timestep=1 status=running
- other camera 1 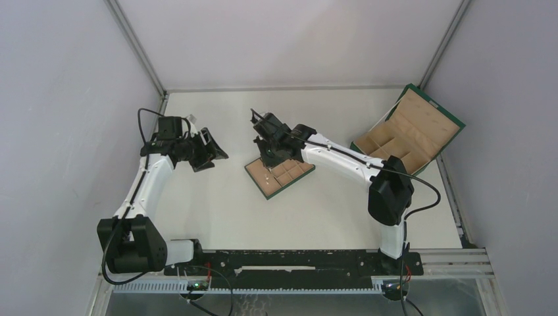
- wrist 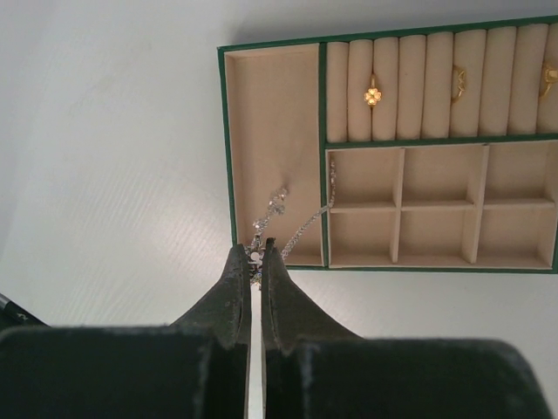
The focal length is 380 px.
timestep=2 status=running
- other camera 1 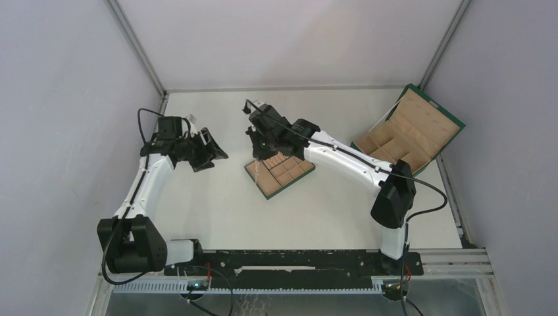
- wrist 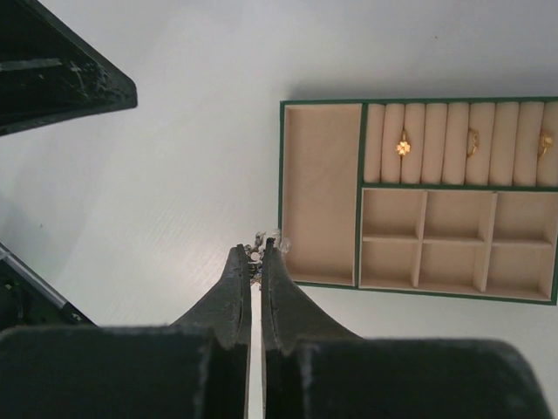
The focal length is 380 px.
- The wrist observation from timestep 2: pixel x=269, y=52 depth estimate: 32.4 cm
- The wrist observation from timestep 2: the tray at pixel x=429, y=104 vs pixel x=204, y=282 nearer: the tray at pixel x=429, y=104
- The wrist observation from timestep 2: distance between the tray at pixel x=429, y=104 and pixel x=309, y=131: 9.6 cm
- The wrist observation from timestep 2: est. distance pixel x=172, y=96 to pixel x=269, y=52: 9.7 cm
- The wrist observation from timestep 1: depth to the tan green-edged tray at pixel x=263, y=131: 26.9 cm
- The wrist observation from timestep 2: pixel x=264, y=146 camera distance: 33.5 cm
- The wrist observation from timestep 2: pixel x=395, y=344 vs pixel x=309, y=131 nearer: pixel x=395, y=344
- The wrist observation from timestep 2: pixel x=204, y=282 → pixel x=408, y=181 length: 20.7 cm
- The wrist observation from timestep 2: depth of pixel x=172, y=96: 34.4 cm
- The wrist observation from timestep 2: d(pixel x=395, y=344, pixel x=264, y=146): 31.0 cm
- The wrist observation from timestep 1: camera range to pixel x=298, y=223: 28.1 cm
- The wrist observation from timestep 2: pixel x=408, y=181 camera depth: 30.1 cm
